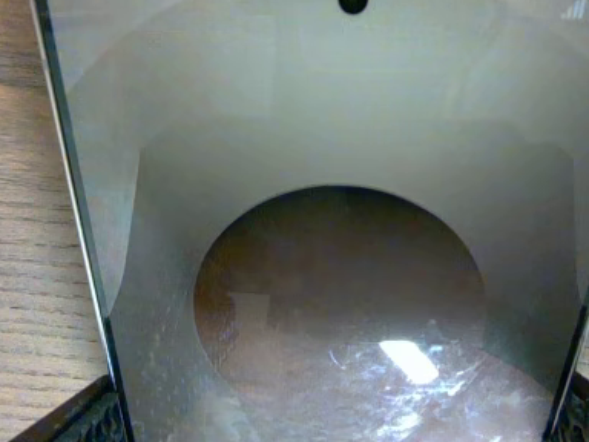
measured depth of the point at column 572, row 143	66 mm
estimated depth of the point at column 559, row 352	81 mm
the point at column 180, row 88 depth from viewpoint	67 mm
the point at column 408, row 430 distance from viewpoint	90 mm
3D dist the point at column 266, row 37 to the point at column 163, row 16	13 mm
